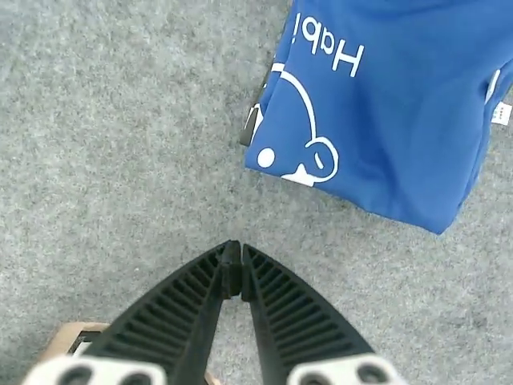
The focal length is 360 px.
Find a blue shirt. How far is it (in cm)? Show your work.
Position in the image: (385, 104)
Edges: (277, 47), (490, 124)
Size in pixels = √((490 − 277)² + (124 − 47)²) = 226 px
True size ≈ 13.9 cm
Distance = focal length × true size / size in pixels = 360 × 13.9 / 226 = 22.1 cm
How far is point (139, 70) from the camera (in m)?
0.235
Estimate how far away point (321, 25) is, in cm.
21.8
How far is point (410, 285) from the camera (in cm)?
29.1
